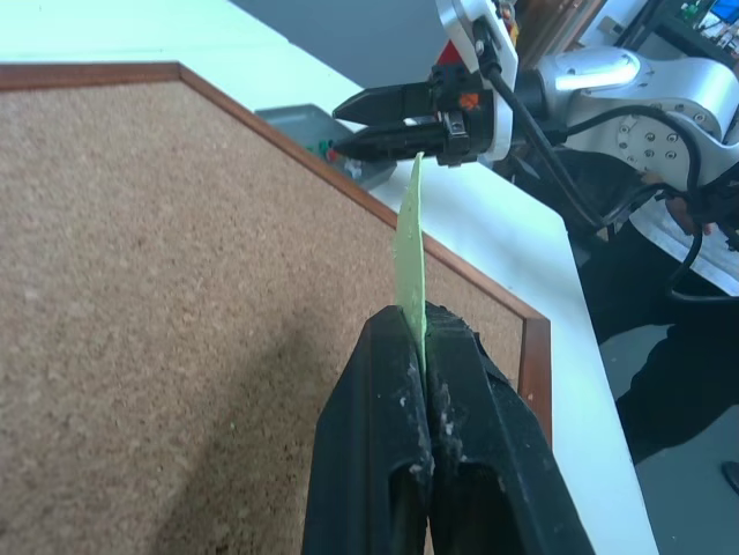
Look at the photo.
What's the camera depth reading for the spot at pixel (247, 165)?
9.6 inches.

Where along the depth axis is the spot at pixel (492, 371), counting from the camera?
2.8 inches.

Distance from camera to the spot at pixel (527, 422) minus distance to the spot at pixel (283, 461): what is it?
-2.5 inches.

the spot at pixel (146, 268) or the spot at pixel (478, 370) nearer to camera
The spot at pixel (478, 370).

